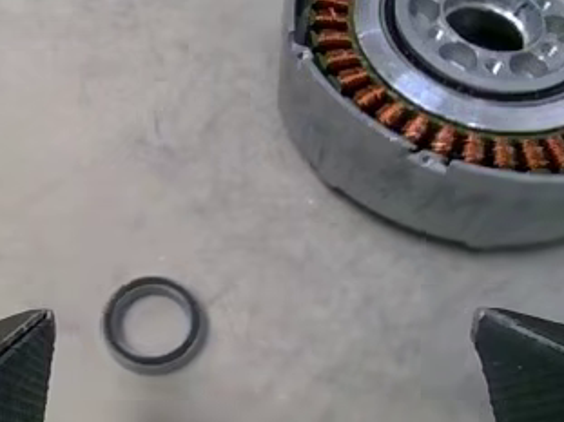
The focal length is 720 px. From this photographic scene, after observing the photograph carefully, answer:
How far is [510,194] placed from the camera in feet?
0.463

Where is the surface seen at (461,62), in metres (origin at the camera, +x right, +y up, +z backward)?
(0.037, 0.031, -0.159)

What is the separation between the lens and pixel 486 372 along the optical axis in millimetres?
109

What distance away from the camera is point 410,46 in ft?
0.514

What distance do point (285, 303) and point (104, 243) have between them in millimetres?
40

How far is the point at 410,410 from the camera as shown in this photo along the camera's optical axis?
140 mm

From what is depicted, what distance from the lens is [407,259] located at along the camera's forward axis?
0.510 ft

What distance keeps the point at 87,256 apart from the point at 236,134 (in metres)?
0.046

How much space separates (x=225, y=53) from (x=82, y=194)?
0.054 meters

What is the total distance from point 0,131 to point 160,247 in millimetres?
49

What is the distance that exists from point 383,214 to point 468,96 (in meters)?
0.029

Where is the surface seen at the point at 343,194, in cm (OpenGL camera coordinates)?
(1.3, 0.3, -16.3)

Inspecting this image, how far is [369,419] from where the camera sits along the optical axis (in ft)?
0.451

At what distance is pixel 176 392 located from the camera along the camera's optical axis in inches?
5.30

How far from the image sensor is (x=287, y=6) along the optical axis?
15.7 centimetres

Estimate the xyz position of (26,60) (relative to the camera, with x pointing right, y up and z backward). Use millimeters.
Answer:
(-63, 37, -173)

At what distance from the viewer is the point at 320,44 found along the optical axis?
15.9 centimetres

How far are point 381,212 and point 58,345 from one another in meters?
0.072
